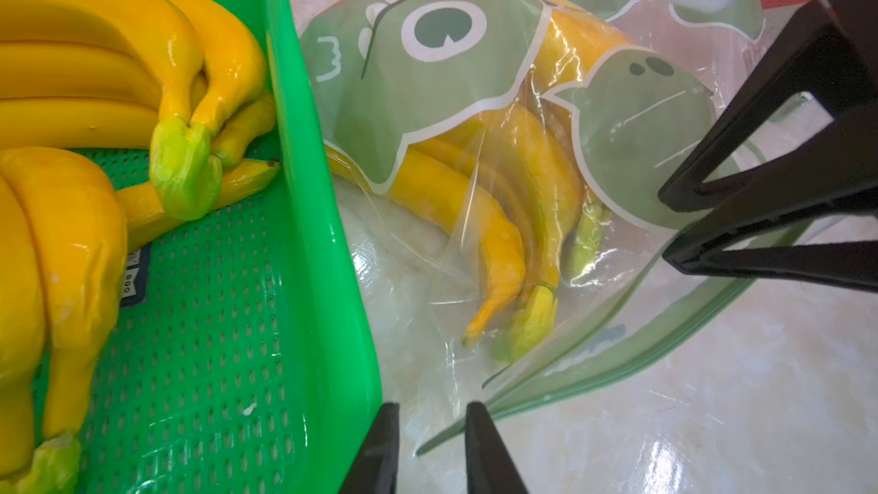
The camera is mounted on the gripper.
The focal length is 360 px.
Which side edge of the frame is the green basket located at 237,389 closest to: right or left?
Left.

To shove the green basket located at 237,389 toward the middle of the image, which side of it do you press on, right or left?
Left.

